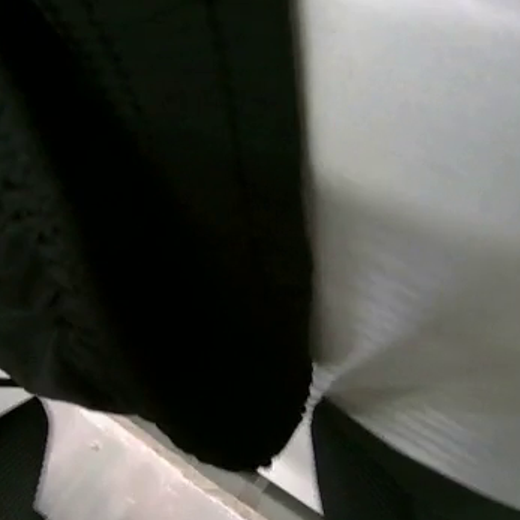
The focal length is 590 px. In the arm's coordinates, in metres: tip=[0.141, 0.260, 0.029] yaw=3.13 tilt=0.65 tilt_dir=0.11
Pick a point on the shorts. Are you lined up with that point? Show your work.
Shorts: at (174, 303)
Where the gripper would land, going straight down: (220, 361)
Gap right in the image ≈ -0.003 m
Gap up in the image ≈ 0.035 m
Image right, in the arm's axes = (cos(yaw), sin(yaw)) = (cos(3.13), sin(3.13)) = (-1.000, 0.012)
Image up, in the arm's axes = (-sin(yaw), cos(yaw)) = (-0.012, -1.000)
Move = gap right × image right + gap up × image up = -0.003 × (-1.000, 0.012) + 0.035 × (-0.012, -1.000) = (0.003, -0.035) m
Goal = tip + move = (0.141, 0.260) + (0.003, -0.035) = (0.144, 0.225) m
Length of the move = √(0.003² + (-0.035)²) = 0.035 m
Lined up (within 0.02 m)? 0.035 ≥ 0.02, so no
